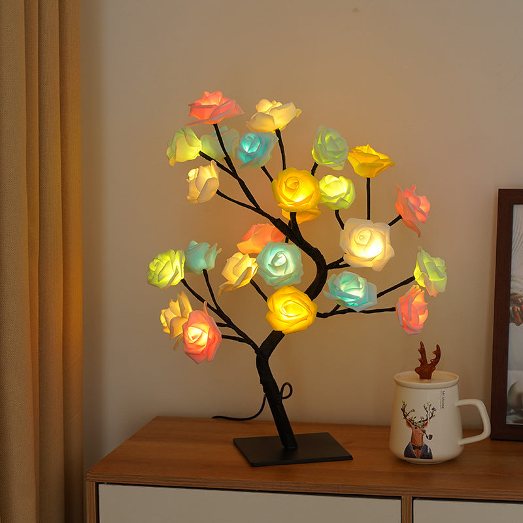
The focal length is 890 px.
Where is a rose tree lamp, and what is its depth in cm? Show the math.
Location: (286, 253)
Endpoints: (265, 99), (307, 460)
Size in the image = √((307 − 265)² + (460 − 99)²) = 363 px
Actual size ≈ 44.0 cm
Depth = focal length × actual size ÷ size in the image = 890 × 44.0 ÷ 363 = 107.9 cm
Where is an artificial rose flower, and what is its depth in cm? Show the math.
Location: (201, 336)
Endpoints: (201, 361), (203, 304)
Size in the image = √((203 − 201)² + (361 − 304)²) = 57 px
Actual size ≈ 6.9 cm
Depth = focal length × actual size ÷ size in the image = 890 × 6.9 ÷ 57 = 107.7 cm
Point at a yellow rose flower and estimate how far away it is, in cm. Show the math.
Location: (176, 318)
Endpoints: (174, 349), (182, 291)
Size in the image = √((182 − 174)² + (349 − 291)²) = 59 px
Actual size ≈ 7.3 cm
Depth = focal length × actual size ÷ size in the image = 890 × 7.3 ÷ 59 = 110.1 cm
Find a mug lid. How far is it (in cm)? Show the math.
Location: (426, 384)
Endpoints: (394, 380), (458, 380)
Size in the image = 458 − 394 = 64 px
Actual size ≈ 7.9 cm
Depth = focal length × actual size ÷ size in the image = 890 × 7.9 ÷ 64 = 109.9 cm
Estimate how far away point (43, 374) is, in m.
1.161
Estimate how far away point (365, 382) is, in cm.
126.3
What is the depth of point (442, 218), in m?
1.235
